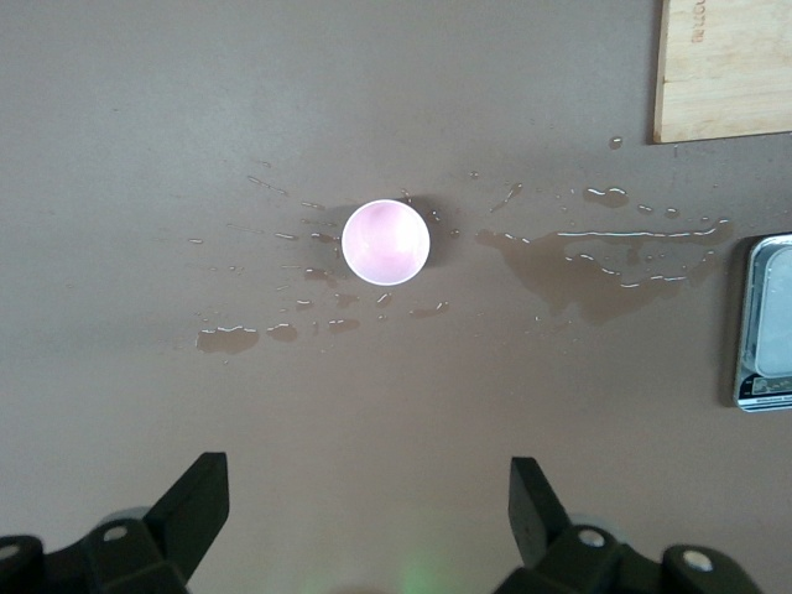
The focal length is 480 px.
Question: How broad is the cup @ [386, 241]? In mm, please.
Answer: About 79 millimeters.

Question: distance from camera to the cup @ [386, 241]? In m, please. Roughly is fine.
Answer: About 0.50 meters.

